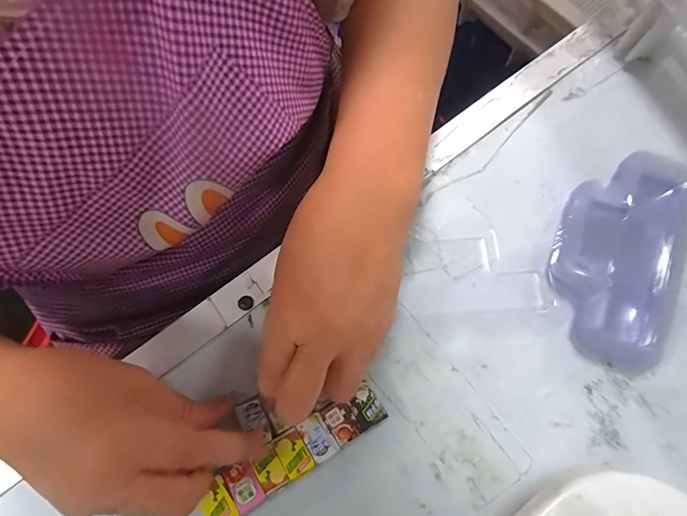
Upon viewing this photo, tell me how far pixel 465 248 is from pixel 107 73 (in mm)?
219

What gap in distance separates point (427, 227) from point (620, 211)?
0.410 ft

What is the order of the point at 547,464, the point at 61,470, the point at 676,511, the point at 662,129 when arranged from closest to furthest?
the point at 676,511 → the point at 61,470 → the point at 547,464 → the point at 662,129

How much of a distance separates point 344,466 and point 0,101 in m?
0.238

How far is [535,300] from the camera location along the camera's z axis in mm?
263

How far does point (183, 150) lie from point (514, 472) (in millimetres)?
257

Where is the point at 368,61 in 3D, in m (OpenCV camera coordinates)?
(0.014, -0.112, 0.233)

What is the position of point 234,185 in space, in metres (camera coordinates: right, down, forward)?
(-0.058, -0.038, 0.213)

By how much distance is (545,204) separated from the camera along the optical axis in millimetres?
277

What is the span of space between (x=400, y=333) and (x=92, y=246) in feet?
0.606

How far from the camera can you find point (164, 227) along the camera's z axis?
0.220 m

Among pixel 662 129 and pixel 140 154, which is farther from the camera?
pixel 662 129

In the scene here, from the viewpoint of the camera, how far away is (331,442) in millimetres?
235

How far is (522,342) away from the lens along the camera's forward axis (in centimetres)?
25.8

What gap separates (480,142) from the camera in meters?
0.294

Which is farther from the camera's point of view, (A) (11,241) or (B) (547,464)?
(B) (547,464)

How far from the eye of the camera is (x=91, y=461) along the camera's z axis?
0.189 m

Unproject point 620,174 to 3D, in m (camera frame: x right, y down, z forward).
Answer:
(0.186, -0.056, 0.271)

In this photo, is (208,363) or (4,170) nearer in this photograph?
(4,170)

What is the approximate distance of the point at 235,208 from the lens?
304mm

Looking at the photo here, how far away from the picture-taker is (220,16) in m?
0.172

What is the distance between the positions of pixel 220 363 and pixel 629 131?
325 millimetres

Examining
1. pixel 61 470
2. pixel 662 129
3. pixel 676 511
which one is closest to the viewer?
pixel 676 511
